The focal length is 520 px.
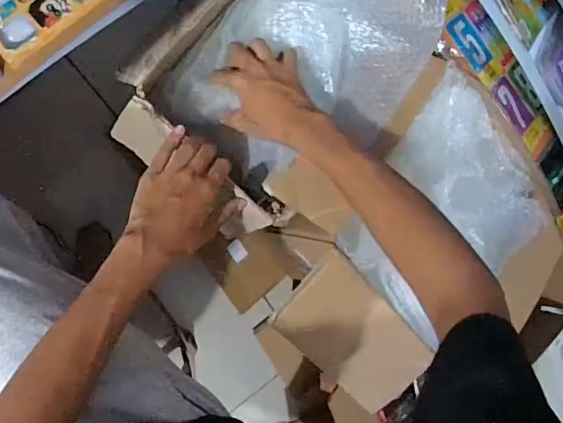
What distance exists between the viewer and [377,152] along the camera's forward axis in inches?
22.56

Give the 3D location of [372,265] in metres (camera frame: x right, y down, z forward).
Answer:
(0.103, 0.057, 0.565)

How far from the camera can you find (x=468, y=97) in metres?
0.61

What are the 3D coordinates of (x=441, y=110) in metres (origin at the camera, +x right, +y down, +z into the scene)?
(0.199, -0.117, 0.596)

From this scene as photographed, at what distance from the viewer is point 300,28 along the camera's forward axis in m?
0.60

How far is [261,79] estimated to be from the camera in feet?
1.77

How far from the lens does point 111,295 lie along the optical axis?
38.8 centimetres

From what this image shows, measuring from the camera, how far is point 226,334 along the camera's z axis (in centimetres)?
104.2

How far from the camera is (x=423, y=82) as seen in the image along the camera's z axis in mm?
602

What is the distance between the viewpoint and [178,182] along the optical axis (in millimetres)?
486

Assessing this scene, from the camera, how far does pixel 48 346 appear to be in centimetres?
34.8

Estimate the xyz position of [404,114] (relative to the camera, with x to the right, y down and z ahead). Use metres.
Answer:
(0.150, -0.110, 0.589)
